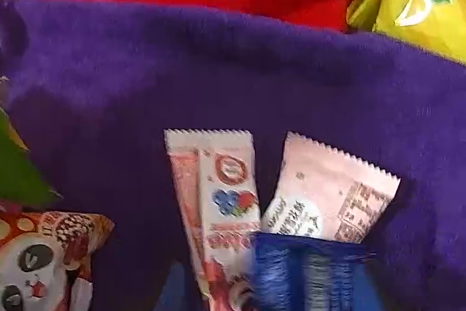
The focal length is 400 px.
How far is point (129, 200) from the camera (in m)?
0.192
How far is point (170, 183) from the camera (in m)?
0.196
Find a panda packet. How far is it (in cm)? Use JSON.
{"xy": [32, 264], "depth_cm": 13.7}
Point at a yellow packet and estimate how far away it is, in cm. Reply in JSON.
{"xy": [431, 8], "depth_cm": 19.4}
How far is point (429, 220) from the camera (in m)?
0.166
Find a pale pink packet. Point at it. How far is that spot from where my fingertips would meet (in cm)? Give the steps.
Where the fingertips would meet: pixel (271, 276), depth ≈ 12.9 cm
Pale pink packet: pixel (326, 198), depth ≈ 16.7 cm
Forward = object depth − fingertip depth = 16.7 − 12.9 = 3.8 cm
Right of the fingertips ≈ 2.3 cm
Down from the fingertips ≈ -2.3 cm
Straight-line distance = √(forward² + right² + down²) = √(3.8² + 2.3² + (-2.3)²) = 5.0 cm
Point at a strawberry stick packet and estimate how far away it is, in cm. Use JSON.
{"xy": [221, 244], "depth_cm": 14.8}
